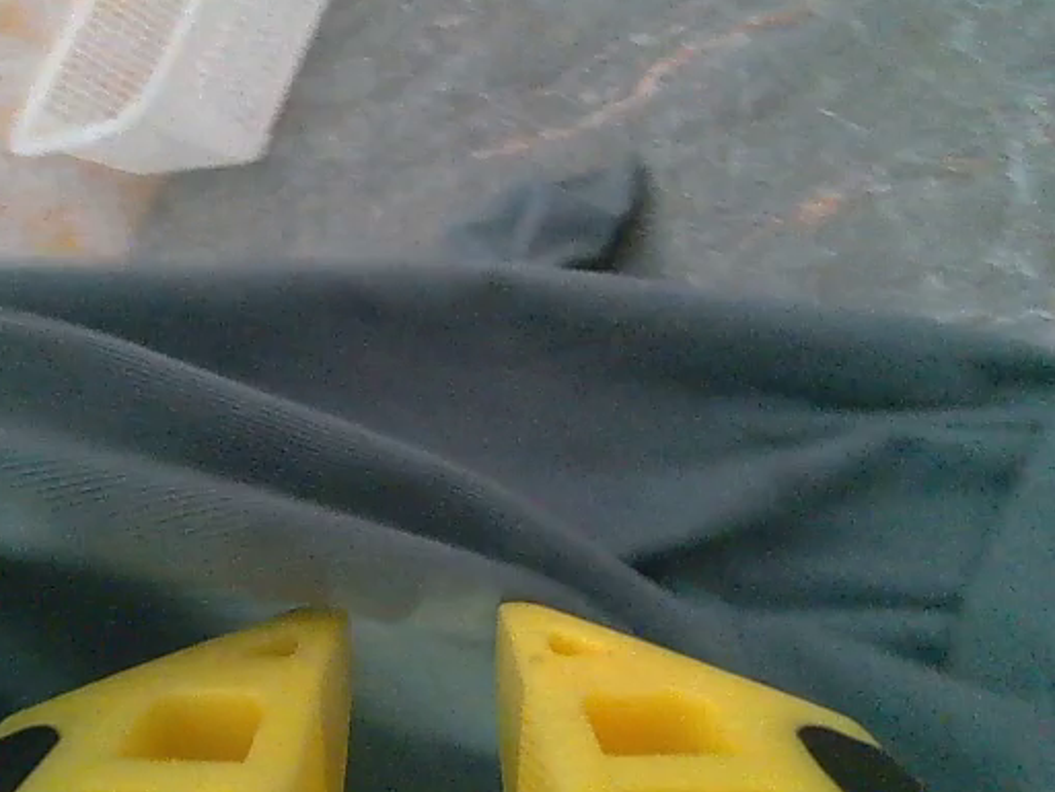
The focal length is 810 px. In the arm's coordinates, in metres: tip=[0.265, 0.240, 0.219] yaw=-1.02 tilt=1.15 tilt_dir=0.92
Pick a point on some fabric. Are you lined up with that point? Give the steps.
Fabric: pixel (35, 480)
Where the gripper would land if lowered vertically: (875, 757)
Error right in the image ≈ -0.021 m
Error up in the image ≈ 0.013 m
Image right, in the arm's axes = (cos(yaw), sin(yaw)) = (cos(-1.02), sin(-1.02)) = (0.523, -0.852)
Image up, in the arm's axes = (-sin(yaw), cos(yaw)) = (0.852, 0.523)
Move = error right * image right + error up * image up = -0.021 * (0.523, -0.852) + 0.013 * (0.852, 0.523) = (0.000, 0.025) m
Goal = tip + move = (0.265, 0.240) + (0.000, 0.025) = (0.265, 0.265) m
Distance to move = sqrt(0.000^2 + 0.025^2) = 0.025 m
Lined up (within 0.02 m)? 0.025 >= 0.02, so no
